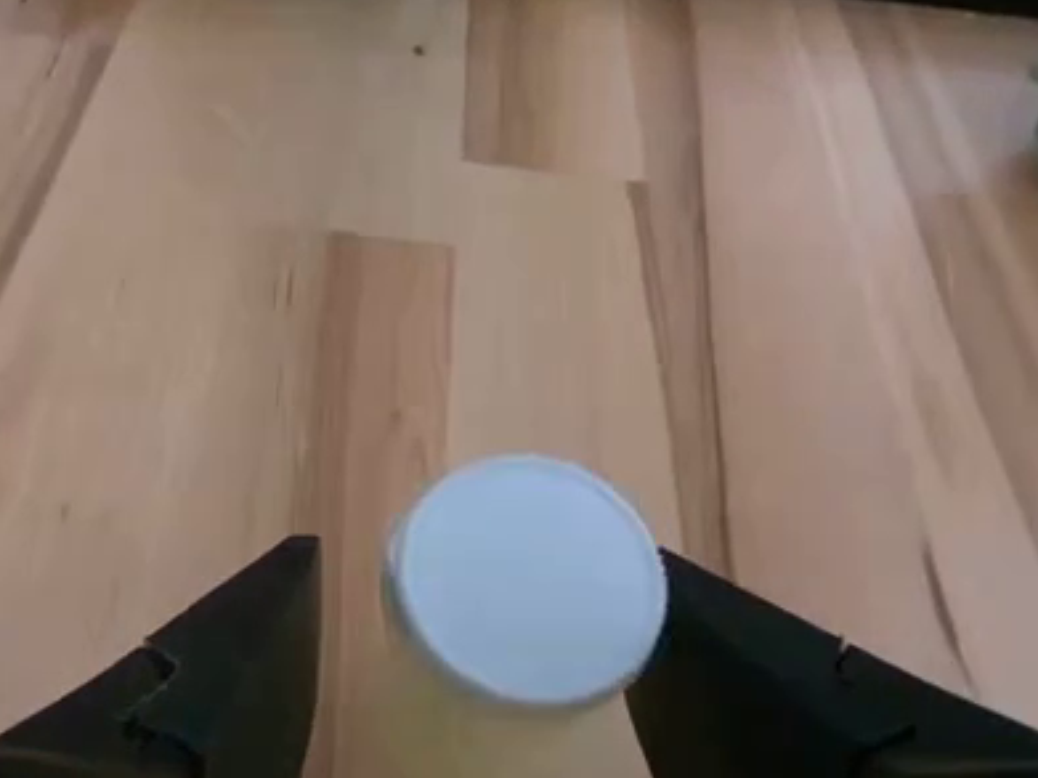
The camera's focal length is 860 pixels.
The round white cap is how far from the camera? I need it in cm. 8.2 cm.
how wide the round white cap is? I need it in cm. 2.6 cm.
